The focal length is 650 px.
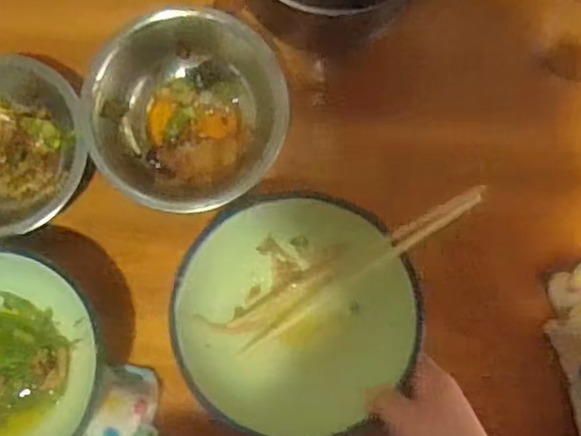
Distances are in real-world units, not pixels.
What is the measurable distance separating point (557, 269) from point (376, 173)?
0.566ft

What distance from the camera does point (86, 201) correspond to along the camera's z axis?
0.542 m

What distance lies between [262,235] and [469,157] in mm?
199

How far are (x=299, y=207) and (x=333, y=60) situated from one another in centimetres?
15.3

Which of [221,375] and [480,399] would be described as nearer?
[221,375]

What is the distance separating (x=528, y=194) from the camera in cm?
55.2

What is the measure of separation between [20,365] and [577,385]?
0.426m

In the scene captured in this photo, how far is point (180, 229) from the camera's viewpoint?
55.1cm

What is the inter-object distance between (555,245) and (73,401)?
0.407m

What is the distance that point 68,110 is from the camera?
1.711ft

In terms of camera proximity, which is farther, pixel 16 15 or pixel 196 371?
pixel 16 15

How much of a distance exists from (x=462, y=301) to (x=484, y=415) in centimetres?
9.8

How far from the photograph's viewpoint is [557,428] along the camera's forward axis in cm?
52.8

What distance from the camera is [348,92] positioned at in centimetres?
58.4

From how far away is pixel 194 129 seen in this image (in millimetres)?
541

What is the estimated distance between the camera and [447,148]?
575mm

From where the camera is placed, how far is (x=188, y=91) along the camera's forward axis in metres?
0.537

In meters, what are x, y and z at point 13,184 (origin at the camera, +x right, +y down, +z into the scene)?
(-0.233, -0.028, 0.549)

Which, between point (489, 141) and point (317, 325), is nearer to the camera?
point (317, 325)

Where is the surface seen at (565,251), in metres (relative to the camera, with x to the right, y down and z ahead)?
(0.228, 0.028, 0.544)

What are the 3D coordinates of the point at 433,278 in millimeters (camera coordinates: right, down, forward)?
(124, 53, 564)
